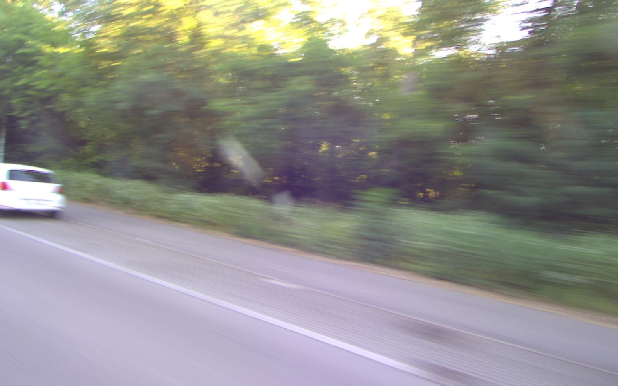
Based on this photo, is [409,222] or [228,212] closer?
[409,222]

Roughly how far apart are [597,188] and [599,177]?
22.7 inches

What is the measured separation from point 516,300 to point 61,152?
78.1 ft

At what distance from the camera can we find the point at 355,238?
9866 mm

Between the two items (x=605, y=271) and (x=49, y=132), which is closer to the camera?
(x=605, y=271)

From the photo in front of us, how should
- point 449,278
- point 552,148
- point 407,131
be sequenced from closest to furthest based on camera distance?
point 449,278, point 552,148, point 407,131

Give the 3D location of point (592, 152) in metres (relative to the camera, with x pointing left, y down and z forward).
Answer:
(-5.71, -0.78, 7.56)

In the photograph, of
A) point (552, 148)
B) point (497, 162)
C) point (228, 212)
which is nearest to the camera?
point (497, 162)

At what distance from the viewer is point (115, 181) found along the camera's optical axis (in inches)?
679

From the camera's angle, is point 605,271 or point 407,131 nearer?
point 605,271

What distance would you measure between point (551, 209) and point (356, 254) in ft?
15.6

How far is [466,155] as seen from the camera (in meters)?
9.79

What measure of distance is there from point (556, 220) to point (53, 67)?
777 inches

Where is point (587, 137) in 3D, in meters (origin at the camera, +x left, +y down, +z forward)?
(-5.49, -1.06, 7.41)

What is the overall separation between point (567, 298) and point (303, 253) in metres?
6.11

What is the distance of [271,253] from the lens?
10152mm

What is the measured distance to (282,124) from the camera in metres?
11.1

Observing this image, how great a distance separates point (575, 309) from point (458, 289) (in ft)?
6.95

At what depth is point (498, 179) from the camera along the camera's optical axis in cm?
915

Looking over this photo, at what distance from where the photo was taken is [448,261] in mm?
8304

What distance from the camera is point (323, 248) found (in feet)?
33.8

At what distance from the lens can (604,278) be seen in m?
7.01

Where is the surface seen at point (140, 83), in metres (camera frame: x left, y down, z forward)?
(5.18, -3.22, 12.29)
